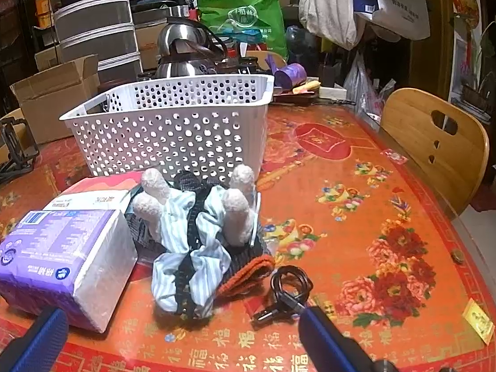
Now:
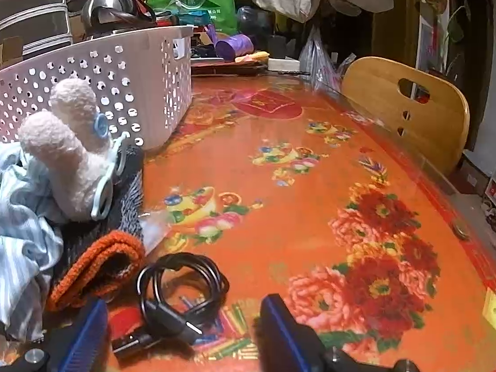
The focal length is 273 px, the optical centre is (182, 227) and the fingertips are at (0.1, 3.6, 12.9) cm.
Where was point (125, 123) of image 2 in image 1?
[231, 166]
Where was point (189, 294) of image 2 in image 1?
[289, 289]
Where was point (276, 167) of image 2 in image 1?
[334, 206]
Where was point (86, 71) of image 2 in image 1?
[207, 126]
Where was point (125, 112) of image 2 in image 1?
[233, 159]
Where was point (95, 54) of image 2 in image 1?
[216, 115]
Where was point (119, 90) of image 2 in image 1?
[231, 143]
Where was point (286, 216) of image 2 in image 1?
[341, 242]
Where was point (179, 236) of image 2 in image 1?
[278, 254]
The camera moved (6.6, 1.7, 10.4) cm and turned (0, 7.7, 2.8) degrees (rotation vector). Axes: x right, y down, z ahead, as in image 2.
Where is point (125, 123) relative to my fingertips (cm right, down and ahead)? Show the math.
Same point in image 1: (231, 166)
Lens distortion: too large to triangulate
Depth ≈ 23.8 cm
Right of the camera ≈ -5.4 cm
Down from the camera ≈ -9.8 cm
Offset = (right, down, depth) − fingertips = (-5.4, -9.8, 23.8) − (0.1, 3.6, 12.9) = (-5.5, -13.4, 10.9) cm
Would the fingertips close on that exact spot? no
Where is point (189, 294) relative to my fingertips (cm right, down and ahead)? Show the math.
Same point in image 1: (289, 289)
Lens distortion: too large to triangulate
Depth ≈ 14.5 cm
Right of the camera = (x − centre x) × depth ÷ focal length = (189 − 182) × 14.5 ÷ 273 = 0.4 cm
Down from the camera = (y − centre y) × depth ÷ focal length = (294 − 227) × 14.5 ÷ 273 = 3.6 cm
Offset = (right, down, depth) − fingertips = (0.4, 3.6, 14.5) − (0.1, 3.6, 12.9) = (0.3, 0.0, 1.6) cm
Would the fingertips close on that exact spot? no
